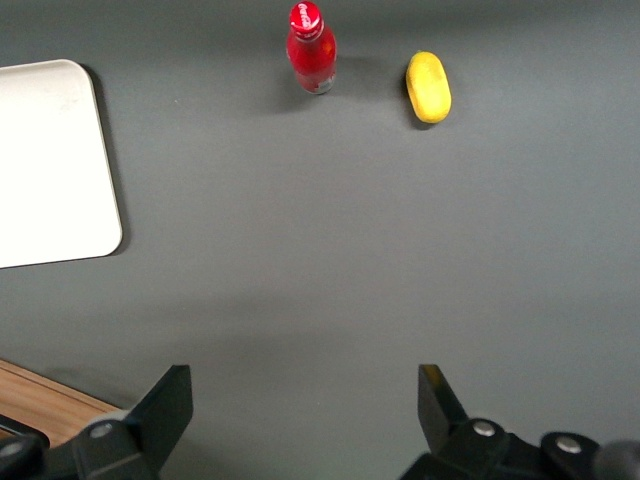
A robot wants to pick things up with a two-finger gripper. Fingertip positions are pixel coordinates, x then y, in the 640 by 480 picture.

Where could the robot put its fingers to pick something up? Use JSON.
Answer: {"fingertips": [[399, 95], [450, 83]]}

